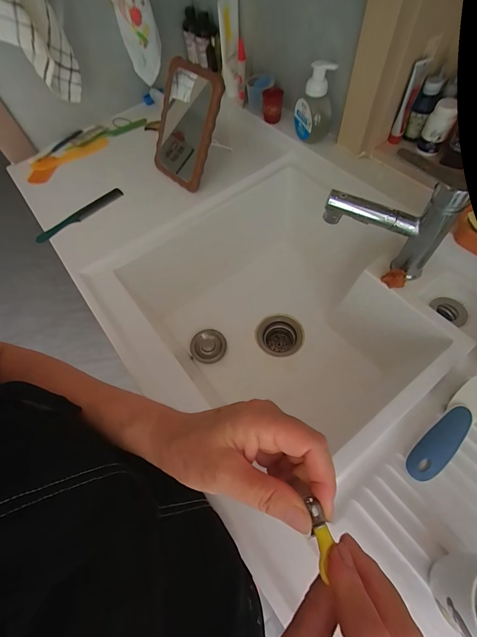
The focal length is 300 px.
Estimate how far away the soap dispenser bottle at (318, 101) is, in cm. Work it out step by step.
Opposite edges: (319, 59), (310, 143)
Physical span across the line of sight ≈ 17.5 cm
Span in pixels = √((319 - 310)² + (143 - 59)²) = 84 px
Distance from the camera = focal length × physical span / span in pixels = 300 × 17.5 / 84 = 62.5 cm
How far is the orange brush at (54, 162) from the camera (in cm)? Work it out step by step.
Opposite edges: (27, 181), (103, 136)
Physical span across the line of sight ≈ 22.1 cm
Span in pixels = √((103 - 27)² + (181 - 136)²) = 88 px
Distance from the camera = focal length × physical span / span in pixels = 300 × 22.1 / 88 = 75.3 cm
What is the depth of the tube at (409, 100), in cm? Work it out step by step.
Opposite edges: (424, 57), (393, 144)
Physical span across the line of sight ≈ 17.1 cm
Span in pixels = √((424 - 393)² + (144 - 57)²) = 92 px
Distance from the camera = focal length × physical span / span in pixels = 300 × 17.1 / 92 = 55.8 cm
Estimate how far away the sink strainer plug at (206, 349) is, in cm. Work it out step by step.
Opposite edges: (189, 346), (227, 346)
Physical span across the line of sight ≈ 8.8 cm
Span in pixels = 227 - 189 = 38 px
Distance from the camera = focal length × physical span / span in pixels = 300 × 8.8 / 38 = 69.5 cm
